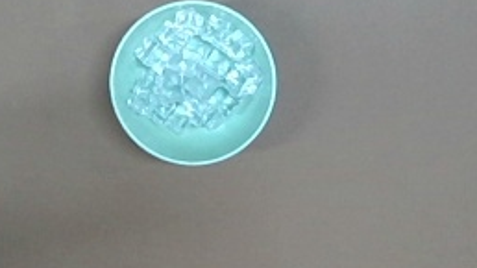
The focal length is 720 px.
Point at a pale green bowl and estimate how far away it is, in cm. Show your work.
Pixel: (130, 106)
Endpoints: (110, 83), (276, 83)
Span in pixels = 276 - 110 = 166 px
Actual span ≈ 13.7 cm
Depth = focal length * actual span / span in pixels = 720 * 13.7 / 166 = 59.4 cm
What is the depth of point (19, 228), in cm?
65.0
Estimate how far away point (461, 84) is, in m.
0.634
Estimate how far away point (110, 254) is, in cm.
65.5
